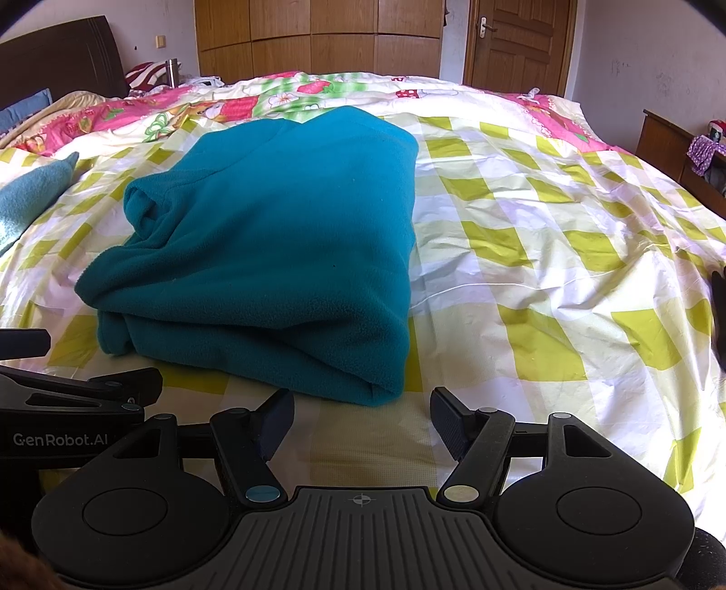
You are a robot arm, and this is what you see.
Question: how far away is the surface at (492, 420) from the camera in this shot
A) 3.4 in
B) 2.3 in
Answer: A

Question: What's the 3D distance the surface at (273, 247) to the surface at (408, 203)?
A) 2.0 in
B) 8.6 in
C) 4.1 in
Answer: C

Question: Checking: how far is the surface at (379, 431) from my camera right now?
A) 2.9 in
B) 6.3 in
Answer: B

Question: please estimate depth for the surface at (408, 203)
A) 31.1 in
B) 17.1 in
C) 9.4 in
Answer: C

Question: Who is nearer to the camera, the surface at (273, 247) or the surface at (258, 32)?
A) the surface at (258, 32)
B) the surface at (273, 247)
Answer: B

